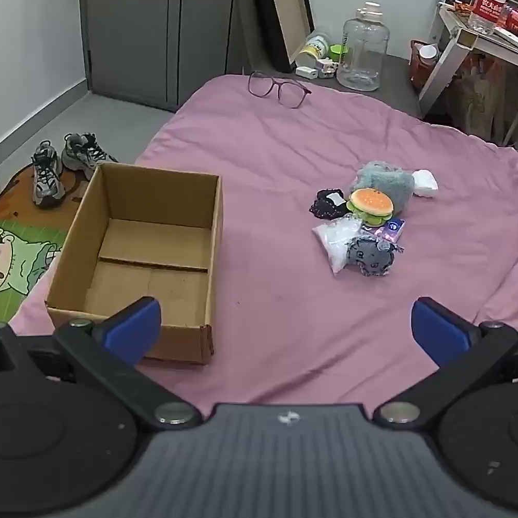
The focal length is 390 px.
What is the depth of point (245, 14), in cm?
84.9
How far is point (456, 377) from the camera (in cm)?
7.0
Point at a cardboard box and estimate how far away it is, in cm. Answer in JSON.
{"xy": [146, 228], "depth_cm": 48.2}
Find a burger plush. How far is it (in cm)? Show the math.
Pixel: (370, 205)
Edge pixels: (354, 191), (388, 219)
Size in the image = √((388 − 354)² + (219 − 191)²) = 44 px
Actual size ≈ 6.0 cm
Depth = focal length × actual size / size in the image = 390 × 6.0 / 44 = 53.2 cm
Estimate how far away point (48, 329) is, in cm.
35.3
